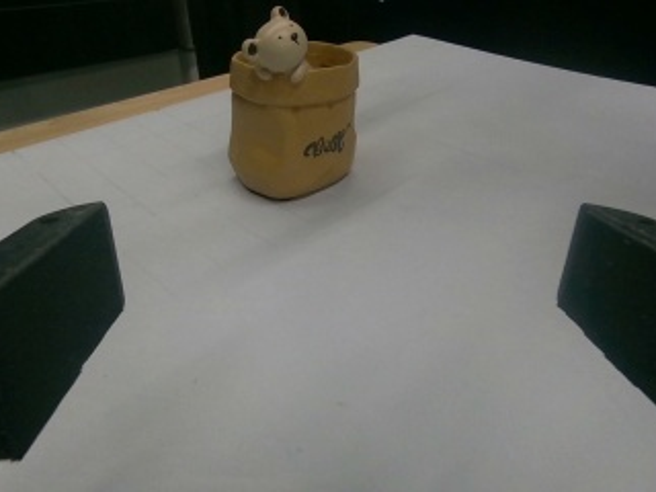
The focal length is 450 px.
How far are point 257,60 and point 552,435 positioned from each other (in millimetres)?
211

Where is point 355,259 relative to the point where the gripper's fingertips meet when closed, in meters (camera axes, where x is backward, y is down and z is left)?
(-0.129, 0.011, -0.012)

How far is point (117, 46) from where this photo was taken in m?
1.580

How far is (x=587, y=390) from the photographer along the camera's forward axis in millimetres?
176

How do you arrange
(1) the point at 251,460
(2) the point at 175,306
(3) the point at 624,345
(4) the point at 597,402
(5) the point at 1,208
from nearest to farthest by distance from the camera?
(3) the point at 624,345 → (1) the point at 251,460 → (4) the point at 597,402 → (2) the point at 175,306 → (5) the point at 1,208

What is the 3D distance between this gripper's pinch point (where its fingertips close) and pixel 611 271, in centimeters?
5.6

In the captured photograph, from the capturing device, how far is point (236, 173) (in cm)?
28.6

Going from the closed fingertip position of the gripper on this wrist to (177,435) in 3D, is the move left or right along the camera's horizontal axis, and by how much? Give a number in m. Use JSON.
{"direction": "left", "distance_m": 0.056}

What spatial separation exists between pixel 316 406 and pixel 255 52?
0.172 metres

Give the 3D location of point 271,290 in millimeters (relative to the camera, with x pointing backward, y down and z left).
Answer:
(-216, 21, 27)

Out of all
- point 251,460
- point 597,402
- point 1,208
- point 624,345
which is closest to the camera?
point 624,345

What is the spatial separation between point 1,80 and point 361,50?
133.8 centimetres

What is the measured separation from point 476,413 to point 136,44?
182.9 cm

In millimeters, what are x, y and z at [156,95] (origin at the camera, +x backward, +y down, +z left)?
(-468, -160, 182)

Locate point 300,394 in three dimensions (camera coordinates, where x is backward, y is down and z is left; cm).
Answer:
(-17.0, 5.7, 1.1)

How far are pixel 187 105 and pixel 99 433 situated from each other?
1.067ft

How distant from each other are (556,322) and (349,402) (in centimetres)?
10.6

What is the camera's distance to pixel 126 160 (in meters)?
0.320

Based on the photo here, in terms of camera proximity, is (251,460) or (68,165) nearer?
(251,460)

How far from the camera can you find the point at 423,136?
36.8 cm

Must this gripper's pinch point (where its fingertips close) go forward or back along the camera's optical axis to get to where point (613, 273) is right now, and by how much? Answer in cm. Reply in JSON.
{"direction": "back", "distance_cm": 3.3}

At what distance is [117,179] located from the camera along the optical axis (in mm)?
298

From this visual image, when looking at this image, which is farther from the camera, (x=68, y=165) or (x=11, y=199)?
(x=68, y=165)

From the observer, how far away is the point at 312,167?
0.271m

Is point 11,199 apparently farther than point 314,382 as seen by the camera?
Yes

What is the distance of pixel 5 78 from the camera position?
4.528 feet

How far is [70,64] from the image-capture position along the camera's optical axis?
1496mm
